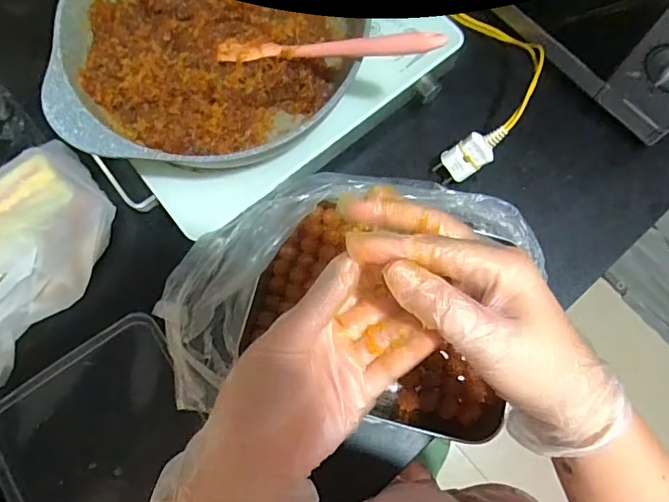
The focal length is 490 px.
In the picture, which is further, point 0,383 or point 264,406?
point 0,383

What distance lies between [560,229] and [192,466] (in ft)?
1.476

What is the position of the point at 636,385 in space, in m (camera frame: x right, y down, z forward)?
(0.783, 0.347, 1.277)

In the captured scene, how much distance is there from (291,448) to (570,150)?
1.518 ft

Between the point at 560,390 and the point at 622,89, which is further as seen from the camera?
the point at 622,89

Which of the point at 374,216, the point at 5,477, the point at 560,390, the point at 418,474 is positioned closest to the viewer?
the point at 560,390

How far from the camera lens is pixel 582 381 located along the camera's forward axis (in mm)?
234

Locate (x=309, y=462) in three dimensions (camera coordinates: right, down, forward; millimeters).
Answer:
(-13, 109, 253)

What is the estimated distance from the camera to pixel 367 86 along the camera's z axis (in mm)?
522

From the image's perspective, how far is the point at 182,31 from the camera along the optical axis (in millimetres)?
484

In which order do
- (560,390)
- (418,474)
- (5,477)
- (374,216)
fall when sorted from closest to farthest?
(560,390) < (374,216) < (5,477) < (418,474)

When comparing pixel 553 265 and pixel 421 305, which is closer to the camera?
pixel 421 305

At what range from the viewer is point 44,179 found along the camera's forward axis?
48.7 centimetres

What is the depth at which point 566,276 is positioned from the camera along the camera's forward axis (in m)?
0.516

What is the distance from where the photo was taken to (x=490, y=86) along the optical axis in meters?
0.573

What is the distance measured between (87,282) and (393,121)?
1.219ft

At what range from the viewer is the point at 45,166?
0.491 m

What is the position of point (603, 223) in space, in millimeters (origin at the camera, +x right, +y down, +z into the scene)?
(291, -29, 533)

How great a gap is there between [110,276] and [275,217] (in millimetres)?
225

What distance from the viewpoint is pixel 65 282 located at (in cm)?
49.7

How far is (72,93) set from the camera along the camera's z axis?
428 millimetres

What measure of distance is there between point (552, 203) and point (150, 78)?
0.434 meters

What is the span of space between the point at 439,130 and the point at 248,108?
22.0 centimetres
